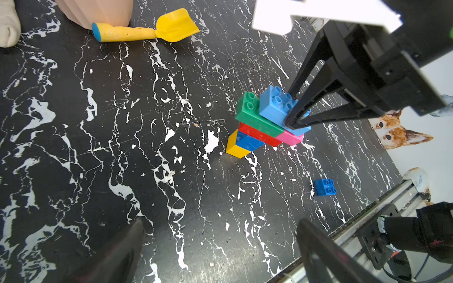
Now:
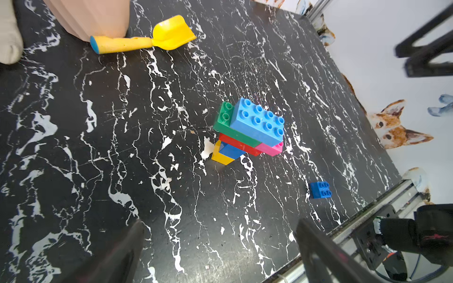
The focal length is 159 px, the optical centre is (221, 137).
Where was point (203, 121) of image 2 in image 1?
[207, 115]
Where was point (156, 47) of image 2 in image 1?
[159, 39]
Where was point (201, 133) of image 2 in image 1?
[205, 127]
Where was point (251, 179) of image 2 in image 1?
[255, 174]
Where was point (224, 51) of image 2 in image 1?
[228, 47]
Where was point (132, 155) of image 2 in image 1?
[133, 146]
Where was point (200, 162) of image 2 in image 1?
[204, 156]
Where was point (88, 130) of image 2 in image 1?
[88, 119]
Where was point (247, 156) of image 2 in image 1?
[252, 152]
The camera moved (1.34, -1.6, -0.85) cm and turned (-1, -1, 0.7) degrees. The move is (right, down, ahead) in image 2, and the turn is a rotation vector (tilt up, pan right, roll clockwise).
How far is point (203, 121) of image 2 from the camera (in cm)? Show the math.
Same point in image 1: (207, 115)
Lens distortion: small
Corrected for the turn = (207, 115) rotated by (1, 1, -0.7) degrees = (209, 112)
Parallax in y = 112 - 121 = -9 px, too small to triangulate
Depth by eye ~ 31.2 cm
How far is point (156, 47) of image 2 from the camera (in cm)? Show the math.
Same point in image 1: (159, 39)
Lens distortion: small, but non-square pixels can throw off triangulation
Depth by eye ~ 33.5 cm
